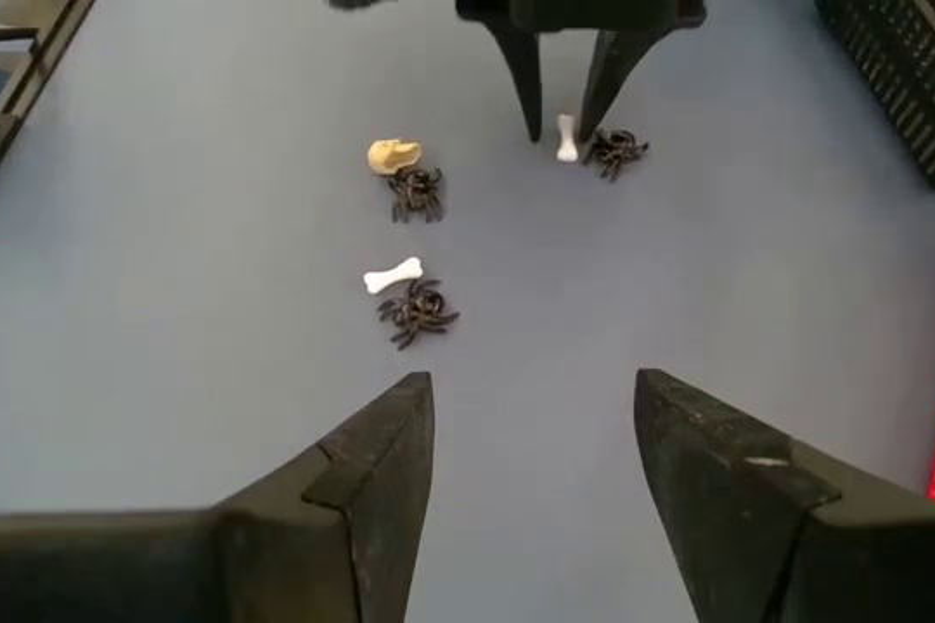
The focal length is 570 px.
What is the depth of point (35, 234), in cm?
26.4
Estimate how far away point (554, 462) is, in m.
0.212
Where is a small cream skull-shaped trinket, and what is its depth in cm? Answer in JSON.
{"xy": [395, 154], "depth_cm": 25.9}
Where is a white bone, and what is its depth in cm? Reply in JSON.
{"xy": [409, 270], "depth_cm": 24.4}
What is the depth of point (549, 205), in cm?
25.8
